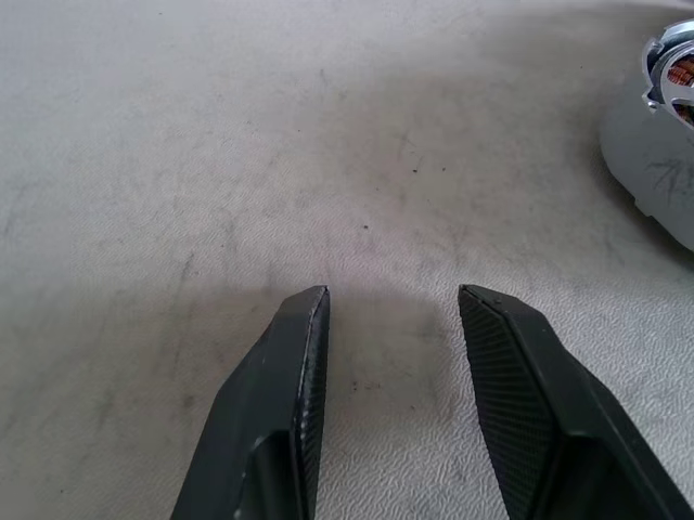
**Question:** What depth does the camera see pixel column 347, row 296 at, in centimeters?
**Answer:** 11 cm

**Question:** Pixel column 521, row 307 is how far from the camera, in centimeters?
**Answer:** 8 cm

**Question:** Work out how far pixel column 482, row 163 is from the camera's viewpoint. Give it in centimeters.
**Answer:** 15 cm

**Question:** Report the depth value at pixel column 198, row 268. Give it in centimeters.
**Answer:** 12 cm

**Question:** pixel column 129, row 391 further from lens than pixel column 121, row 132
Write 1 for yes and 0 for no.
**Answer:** 0

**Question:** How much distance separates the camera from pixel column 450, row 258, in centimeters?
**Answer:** 12 cm

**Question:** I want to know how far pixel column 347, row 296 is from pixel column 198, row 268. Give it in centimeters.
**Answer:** 4 cm

